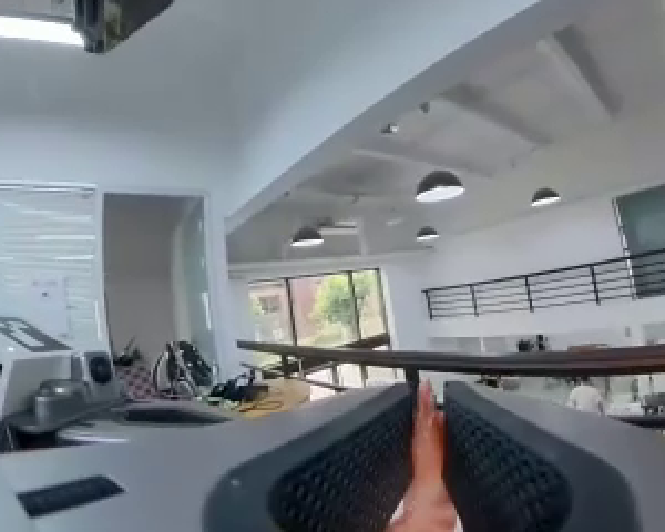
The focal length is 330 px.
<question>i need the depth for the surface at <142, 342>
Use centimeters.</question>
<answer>461.2 cm.</answer>
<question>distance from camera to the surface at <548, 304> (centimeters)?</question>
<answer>498.1 cm.</answer>
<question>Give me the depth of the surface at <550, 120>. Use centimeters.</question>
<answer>385.4 cm.</answer>
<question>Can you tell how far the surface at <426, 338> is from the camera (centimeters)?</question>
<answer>721.7 cm.</answer>
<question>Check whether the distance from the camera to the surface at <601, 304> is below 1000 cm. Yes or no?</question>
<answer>Yes.</answer>
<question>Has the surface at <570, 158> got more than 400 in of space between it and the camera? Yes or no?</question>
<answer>No.</answer>
